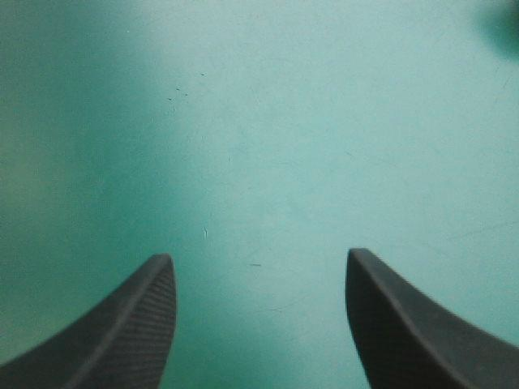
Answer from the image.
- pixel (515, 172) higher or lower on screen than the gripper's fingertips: higher
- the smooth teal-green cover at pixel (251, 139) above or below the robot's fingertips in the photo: above
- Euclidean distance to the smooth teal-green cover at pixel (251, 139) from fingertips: 27 cm
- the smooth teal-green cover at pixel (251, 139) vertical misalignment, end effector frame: down by 3 cm
